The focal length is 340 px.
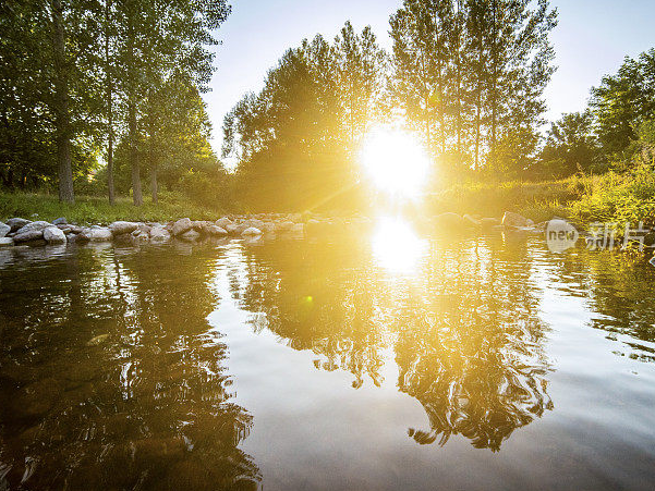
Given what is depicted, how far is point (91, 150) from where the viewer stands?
2057cm

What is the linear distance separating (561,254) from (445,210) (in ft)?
45.7

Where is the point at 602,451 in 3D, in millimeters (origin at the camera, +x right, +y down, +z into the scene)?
(1286, 959, 1526)

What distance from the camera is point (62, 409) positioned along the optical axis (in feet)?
7.12

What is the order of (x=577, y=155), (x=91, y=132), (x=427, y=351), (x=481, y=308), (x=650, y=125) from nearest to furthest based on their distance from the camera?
(x=427, y=351) → (x=481, y=308) → (x=91, y=132) → (x=650, y=125) → (x=577, y=155)

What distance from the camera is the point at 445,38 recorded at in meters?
22.8

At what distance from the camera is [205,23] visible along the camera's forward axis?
69.1ft

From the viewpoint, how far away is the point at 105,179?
48092mm

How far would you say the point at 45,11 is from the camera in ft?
53.8

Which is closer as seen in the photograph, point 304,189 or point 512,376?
point 512,376

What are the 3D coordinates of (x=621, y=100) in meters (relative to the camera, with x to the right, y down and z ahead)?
(27.03, -13.31, 28.87)

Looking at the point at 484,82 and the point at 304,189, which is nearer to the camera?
the point at 484,82

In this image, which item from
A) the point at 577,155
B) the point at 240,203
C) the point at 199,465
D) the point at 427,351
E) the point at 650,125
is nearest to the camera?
the point at 199,465

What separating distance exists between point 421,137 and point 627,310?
23.9m

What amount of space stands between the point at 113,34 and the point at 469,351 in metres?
22.5

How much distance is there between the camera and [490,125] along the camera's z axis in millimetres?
22964

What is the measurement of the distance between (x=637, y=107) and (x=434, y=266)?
36.4 m

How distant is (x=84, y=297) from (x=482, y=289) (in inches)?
217

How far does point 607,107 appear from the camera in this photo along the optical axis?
30065 mm

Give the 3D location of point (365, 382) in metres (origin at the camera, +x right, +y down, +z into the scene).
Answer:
(0.27, 0.94, 2.37)

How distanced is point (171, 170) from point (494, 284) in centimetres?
4048

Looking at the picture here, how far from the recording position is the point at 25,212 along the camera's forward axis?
1484cm

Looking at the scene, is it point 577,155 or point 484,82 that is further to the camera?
point 577,155
